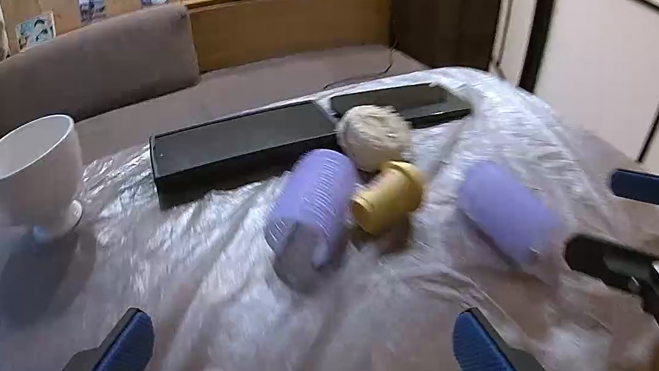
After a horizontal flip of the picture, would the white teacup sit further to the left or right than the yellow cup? Right
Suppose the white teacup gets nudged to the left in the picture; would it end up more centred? No
